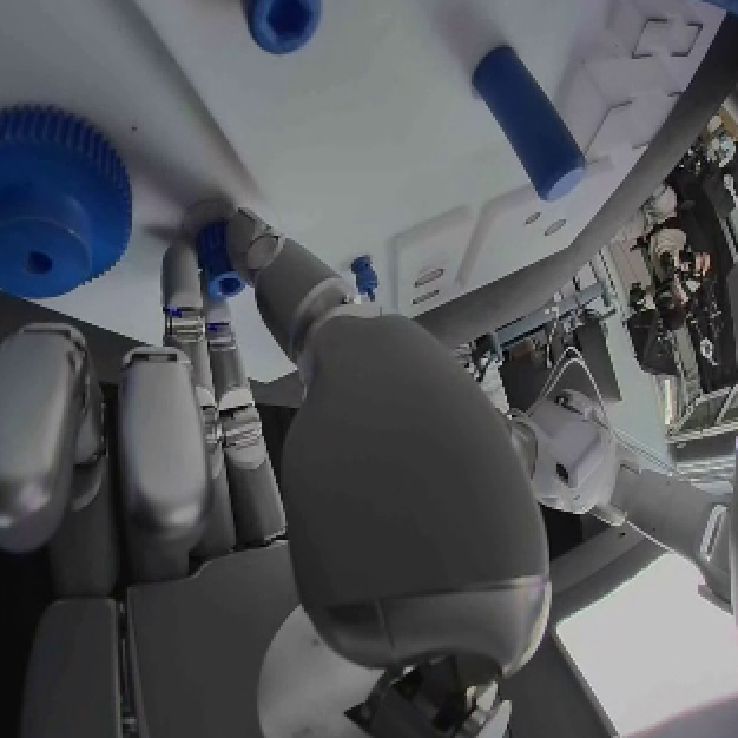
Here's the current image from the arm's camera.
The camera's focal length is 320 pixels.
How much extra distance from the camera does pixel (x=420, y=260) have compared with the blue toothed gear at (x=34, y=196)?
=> The additional distance from the camera to pixel (x=420, y=260), beyond the blue toothed gear at (x=34, y=196), is 16.9 cm.
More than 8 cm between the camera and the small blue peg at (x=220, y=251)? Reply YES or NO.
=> YES
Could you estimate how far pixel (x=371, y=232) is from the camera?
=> Pixel (x=371, y=232) appears at a camera distance of 16.9 cm.
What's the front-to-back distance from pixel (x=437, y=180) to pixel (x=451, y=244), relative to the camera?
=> The difference in camera distance, pixel (x=451, y=244) minus pixel (x=437, y=180), is 6.3 cm.
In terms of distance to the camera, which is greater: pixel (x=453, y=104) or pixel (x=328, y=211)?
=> As for pixel (x=453, y=104) and pixel (x=328, y=211), the farther away is pixel (x=328, y=211).
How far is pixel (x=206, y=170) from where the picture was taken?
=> In camera coordinates, pixel (x=206, y=170) has a depth of 9.1 cm.
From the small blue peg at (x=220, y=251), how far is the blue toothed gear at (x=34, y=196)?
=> Measured point to point, the small blue peg at (x=220, y=251) and the blue toothed gear at (x=34, y=196) are 7.0 cm apart.
